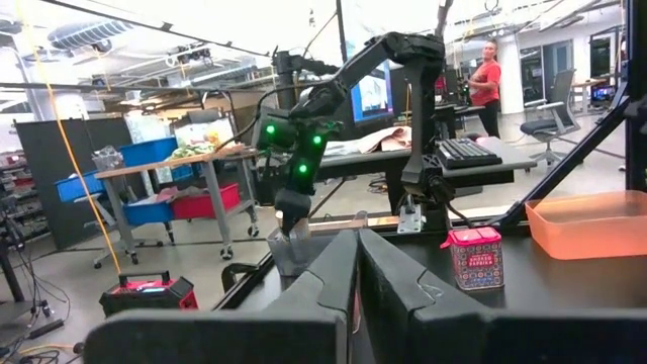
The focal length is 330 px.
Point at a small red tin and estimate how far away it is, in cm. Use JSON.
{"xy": [475, 243], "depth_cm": 48.0}
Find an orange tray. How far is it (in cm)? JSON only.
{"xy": [584, 226], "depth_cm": 50.6}
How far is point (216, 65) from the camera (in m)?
5.083
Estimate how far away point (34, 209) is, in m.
4.474
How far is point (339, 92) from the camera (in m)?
0.562
